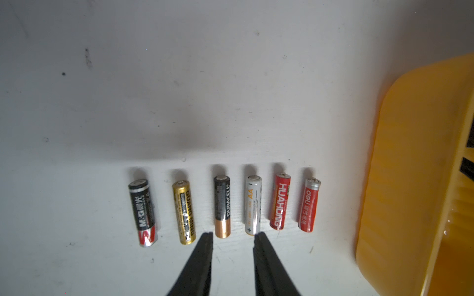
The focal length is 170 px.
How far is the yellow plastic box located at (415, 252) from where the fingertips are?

About 146 millimetres straight-line.

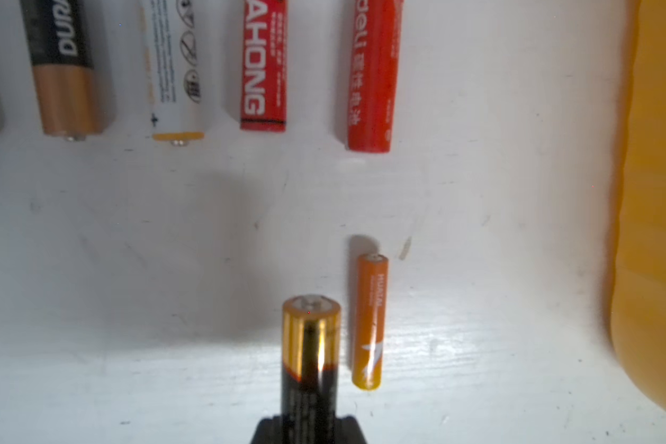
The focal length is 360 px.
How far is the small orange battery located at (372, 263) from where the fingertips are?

About 48 millimetres straight-line.

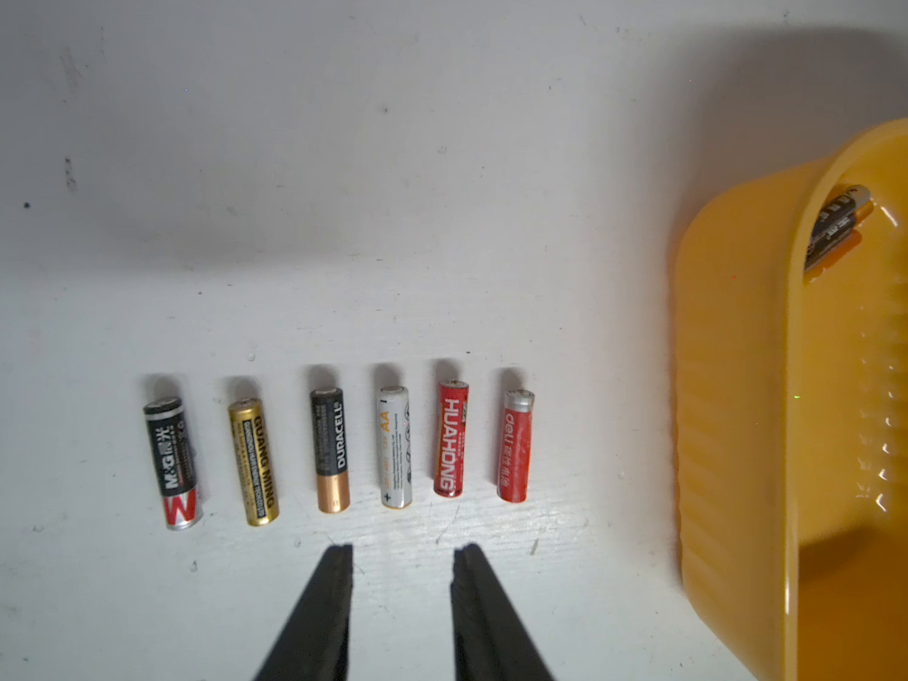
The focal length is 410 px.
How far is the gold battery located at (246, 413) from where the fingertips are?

About 94 millimetres straight-line.

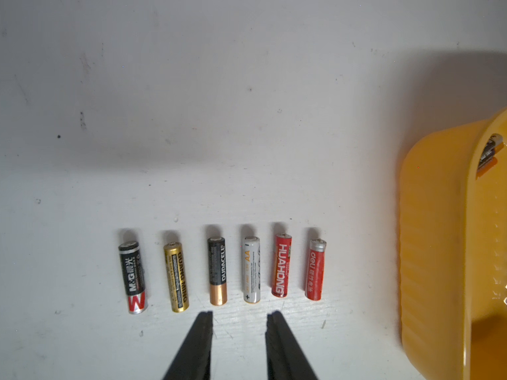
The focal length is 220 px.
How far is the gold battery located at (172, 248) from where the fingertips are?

About 85 millimetres straight-line.

